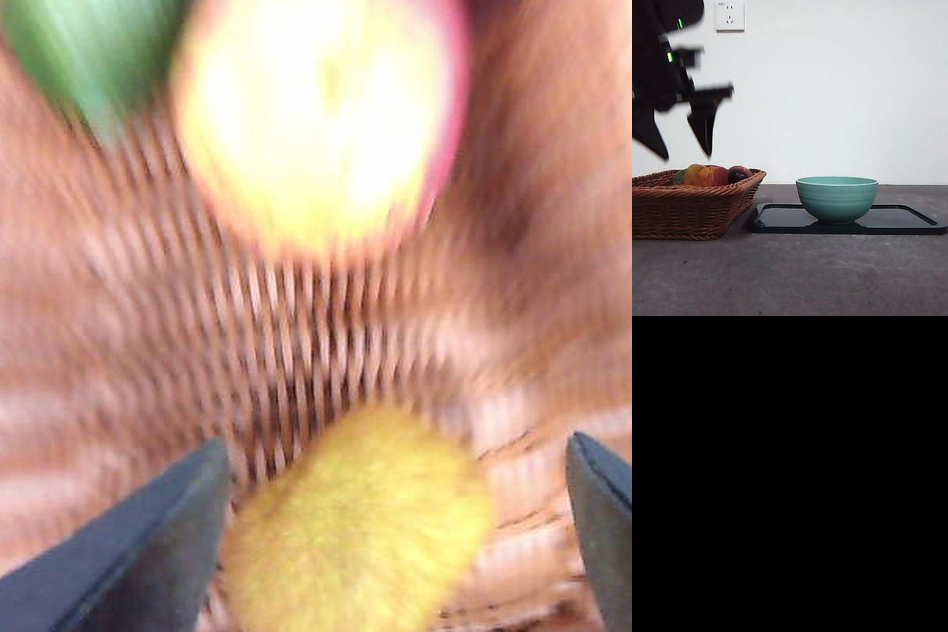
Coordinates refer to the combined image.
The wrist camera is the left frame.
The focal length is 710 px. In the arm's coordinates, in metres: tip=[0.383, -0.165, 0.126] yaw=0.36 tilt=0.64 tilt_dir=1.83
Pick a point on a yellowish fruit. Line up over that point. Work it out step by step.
Yellowish fruit: at (360, 537)
Where the gripper would land: (390, 465)
Offset right in the image ≈ -0.007 m
Offset up in the image ≈ -0.016 m
Image right, in the arm's axes = (cos(yaw), sin(yaw)) = (cos(0.36), sin(0.36)) = (0.936, 0.352)
Image up, in the arm's axes = (-sin(yaw), cos(yaw)) = (-0.352, 0.936)
Move = offset right · image right + offset up · image up = -0.007 · (0.936, 0.352) + (-0.016) · (-0.352, 0.936) = (-0.001, -0.017) m
New position = tip + move = (0.383, -0.165) + (-0.001, -0.017) = (0.382, -0.182) m
Distance to move = √((-0.001)² + (-0.017)²) = 0.017 m
Lined up already (within 0.02 m)? 0.017 < 0.02, so yes
